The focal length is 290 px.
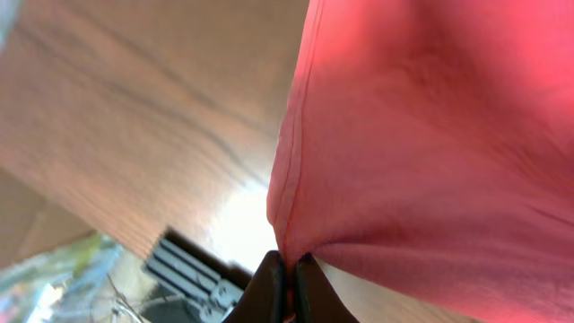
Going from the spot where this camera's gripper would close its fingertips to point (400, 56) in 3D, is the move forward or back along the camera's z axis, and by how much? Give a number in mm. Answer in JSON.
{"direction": "forward", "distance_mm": 227}

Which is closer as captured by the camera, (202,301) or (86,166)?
(202,301)

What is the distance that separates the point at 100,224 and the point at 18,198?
0.305 meters

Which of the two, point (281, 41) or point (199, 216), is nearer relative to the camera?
point (281, 41)

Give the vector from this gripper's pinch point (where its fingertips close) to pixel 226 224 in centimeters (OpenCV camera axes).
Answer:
(-8.7, 5.4, 31.6)

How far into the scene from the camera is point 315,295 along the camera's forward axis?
2.49 inches

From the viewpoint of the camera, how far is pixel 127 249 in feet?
1.398

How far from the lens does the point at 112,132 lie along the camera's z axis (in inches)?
16.32

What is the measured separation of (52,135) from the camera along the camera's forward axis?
1.388 ft

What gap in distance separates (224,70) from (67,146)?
26.0cm

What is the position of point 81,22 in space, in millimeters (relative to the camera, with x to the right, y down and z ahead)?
(-293, -196, 405)

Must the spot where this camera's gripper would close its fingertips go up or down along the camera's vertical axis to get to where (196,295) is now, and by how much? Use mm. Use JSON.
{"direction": "down", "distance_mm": 150}

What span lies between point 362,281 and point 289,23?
0.360 meters

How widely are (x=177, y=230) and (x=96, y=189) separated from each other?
5.30 inches

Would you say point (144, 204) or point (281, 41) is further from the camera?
point (144, 204)

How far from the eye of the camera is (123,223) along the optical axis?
0.424 metres

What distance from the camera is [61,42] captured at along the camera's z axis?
16.15 inches

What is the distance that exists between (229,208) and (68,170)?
248 mm

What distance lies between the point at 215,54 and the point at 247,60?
1.73 inches

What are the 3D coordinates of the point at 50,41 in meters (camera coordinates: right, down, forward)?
(-0.341, -0.172, 0.412)

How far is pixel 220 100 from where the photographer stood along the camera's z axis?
39.7 cm

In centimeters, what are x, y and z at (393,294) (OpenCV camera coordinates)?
(14.3, 18.2, 39.8)

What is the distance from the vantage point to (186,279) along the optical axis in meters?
0.402

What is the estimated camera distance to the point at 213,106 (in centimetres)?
39.8

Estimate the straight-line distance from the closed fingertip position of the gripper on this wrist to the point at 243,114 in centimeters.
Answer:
32.2
